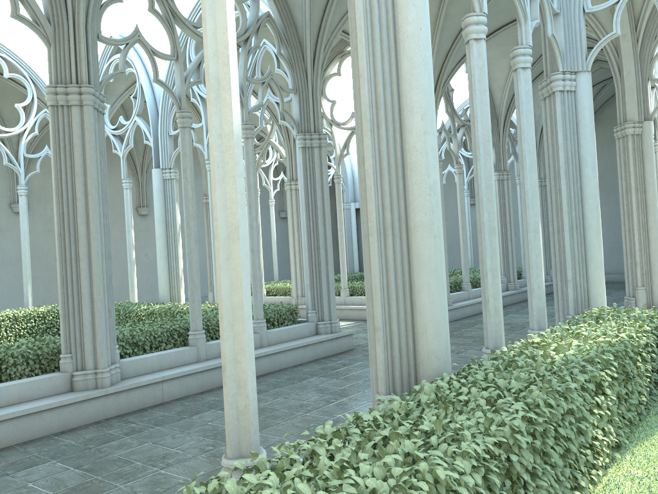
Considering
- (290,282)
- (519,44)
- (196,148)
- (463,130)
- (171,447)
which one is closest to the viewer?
(171,447)

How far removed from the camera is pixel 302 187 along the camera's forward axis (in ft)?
34.6

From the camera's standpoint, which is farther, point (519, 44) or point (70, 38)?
point (70, 38)

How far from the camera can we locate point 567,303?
7.68 metres

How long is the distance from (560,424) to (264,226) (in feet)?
79.1

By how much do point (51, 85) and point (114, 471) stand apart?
4.58m

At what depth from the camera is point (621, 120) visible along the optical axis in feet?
38.1

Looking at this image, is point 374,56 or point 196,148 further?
point 196,148

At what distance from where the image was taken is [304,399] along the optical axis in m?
7.20

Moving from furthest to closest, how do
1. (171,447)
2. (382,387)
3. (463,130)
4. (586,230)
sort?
1. (463,130)
2. (586,230)
3. (171,447)
4. (382,387)

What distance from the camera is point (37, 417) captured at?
6.25 meters

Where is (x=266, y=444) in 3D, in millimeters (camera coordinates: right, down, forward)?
(-613, 1927, 5575)

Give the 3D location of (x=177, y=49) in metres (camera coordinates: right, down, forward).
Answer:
(-2.25, -2.94, 8.48)

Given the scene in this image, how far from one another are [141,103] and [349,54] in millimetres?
5786

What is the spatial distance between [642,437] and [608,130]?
21469 millimetres

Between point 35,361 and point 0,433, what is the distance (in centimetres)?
122

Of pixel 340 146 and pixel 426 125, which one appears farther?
pixel 340 146

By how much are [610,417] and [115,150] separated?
1351cm

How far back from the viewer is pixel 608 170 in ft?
76.7

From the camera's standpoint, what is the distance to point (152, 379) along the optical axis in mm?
7345

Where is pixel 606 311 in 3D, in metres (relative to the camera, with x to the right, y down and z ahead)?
(3.34, 0.78, 6.86)

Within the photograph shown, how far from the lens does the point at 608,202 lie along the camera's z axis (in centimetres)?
2343

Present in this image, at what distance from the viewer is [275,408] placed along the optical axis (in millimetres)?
6860
